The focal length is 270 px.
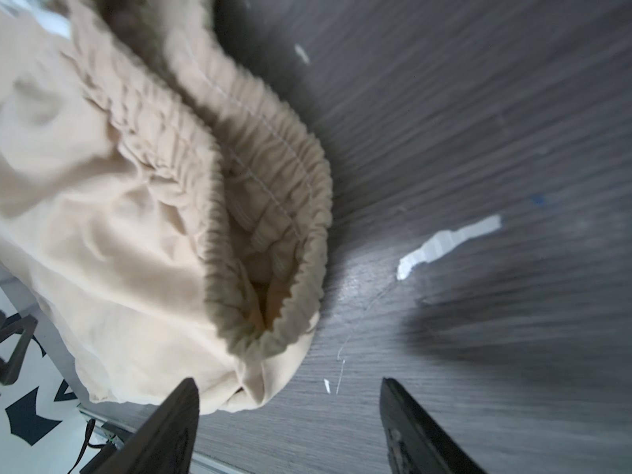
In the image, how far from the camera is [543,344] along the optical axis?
8.4 centimetres

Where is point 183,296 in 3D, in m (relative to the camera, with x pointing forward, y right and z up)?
(0.131, -0.069, -0.029)

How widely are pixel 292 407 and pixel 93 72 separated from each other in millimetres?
184

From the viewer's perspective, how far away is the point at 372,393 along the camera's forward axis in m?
0.124

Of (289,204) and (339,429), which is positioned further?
(339,429)

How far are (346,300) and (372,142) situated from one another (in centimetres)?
5.8

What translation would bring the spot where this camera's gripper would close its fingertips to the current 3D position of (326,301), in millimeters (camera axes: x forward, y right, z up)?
(22, 15, 25)

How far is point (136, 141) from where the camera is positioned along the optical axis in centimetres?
10.4

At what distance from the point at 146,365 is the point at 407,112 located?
23.2 centimetres

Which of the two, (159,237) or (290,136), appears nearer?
(290,136)

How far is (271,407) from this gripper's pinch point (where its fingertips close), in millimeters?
94

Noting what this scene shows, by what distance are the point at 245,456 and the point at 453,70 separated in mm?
278

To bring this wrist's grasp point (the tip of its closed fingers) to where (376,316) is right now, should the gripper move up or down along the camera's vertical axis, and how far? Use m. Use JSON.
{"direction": "up", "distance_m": 0.022}

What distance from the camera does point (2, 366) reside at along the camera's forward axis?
303 millimetres

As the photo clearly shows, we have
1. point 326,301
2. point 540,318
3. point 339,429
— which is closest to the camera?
point 540,318

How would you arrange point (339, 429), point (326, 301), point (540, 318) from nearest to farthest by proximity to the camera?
point (540, 318) → point (326, 301) → point (339, 429)

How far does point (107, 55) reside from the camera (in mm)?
87

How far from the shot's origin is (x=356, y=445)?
0.472ft

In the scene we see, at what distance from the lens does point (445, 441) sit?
0.068 m

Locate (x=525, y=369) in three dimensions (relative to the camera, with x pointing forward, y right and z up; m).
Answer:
(0.089, 0.064, -0.039)

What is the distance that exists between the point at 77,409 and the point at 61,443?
2.59 inches

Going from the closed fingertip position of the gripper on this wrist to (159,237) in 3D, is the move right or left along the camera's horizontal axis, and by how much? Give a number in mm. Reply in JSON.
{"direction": "left", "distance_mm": 67}

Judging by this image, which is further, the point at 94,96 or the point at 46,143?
the point at 46,143

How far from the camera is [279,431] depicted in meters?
0.177

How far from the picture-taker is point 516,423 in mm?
98

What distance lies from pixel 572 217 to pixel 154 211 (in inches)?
5.75

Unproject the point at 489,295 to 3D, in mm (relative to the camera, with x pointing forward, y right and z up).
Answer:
(86, 52, -17)
